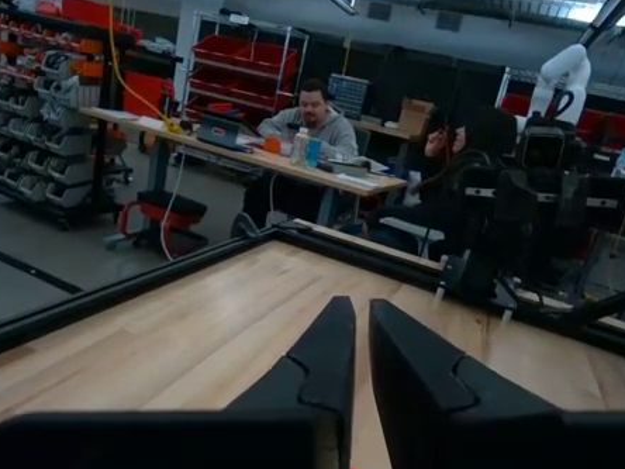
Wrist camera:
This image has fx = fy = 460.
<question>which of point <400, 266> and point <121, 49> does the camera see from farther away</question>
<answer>point <121, 49></answer>
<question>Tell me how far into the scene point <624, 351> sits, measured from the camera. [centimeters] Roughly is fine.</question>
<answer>67</answer>
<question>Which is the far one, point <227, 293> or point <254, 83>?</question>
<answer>point <254, 83></answer>
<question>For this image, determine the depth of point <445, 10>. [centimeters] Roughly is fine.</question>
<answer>491</answer>
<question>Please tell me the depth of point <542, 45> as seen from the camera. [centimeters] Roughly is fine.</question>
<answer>477</answer>
